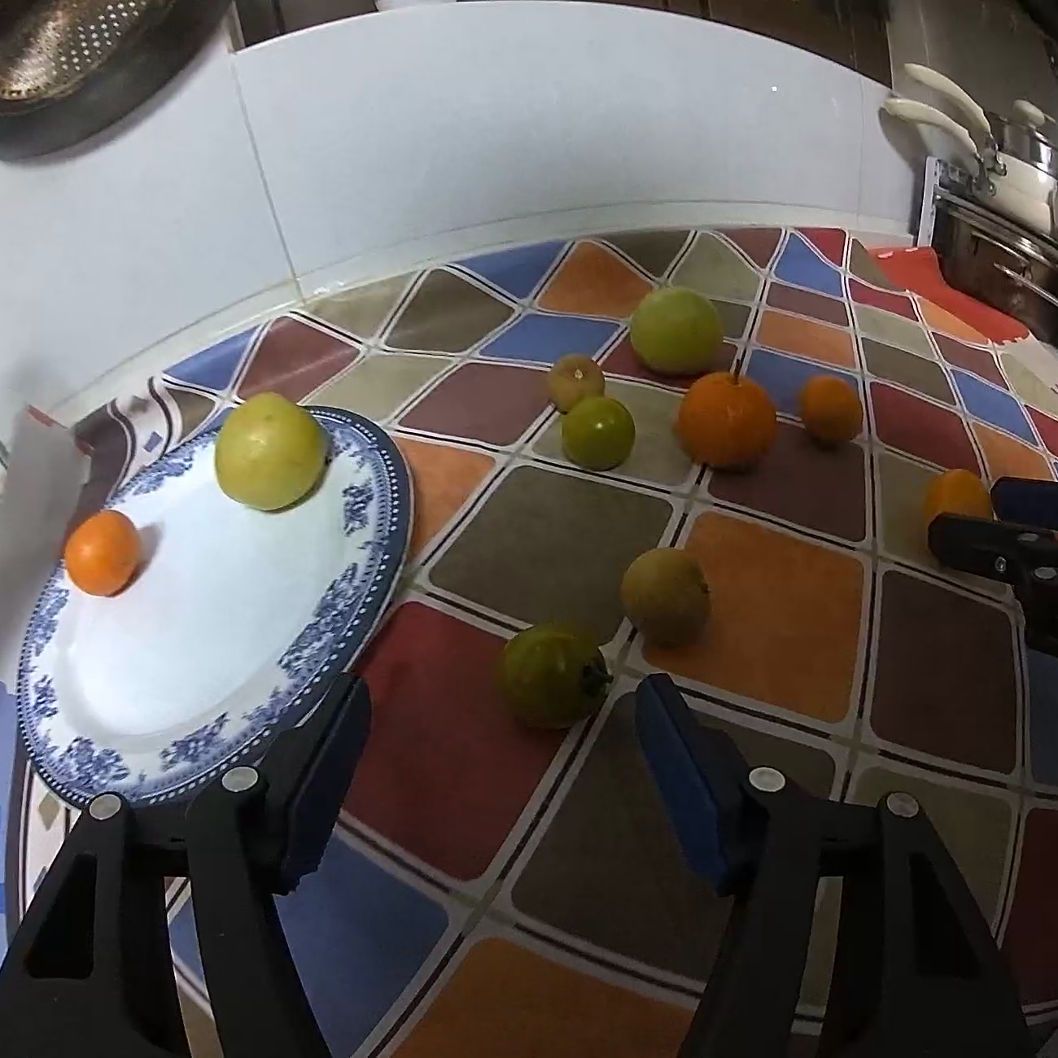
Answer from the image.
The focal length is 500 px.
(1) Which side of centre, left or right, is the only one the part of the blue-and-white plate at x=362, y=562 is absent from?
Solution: right
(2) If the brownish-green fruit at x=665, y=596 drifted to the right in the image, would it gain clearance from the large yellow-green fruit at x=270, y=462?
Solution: yes
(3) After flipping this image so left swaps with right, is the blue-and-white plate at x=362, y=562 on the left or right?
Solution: right
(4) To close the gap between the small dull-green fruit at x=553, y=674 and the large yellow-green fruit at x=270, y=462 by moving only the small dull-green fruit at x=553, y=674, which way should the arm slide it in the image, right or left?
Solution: left
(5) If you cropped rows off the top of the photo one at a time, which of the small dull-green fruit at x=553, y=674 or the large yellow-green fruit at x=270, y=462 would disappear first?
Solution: the large yellow-green fruit
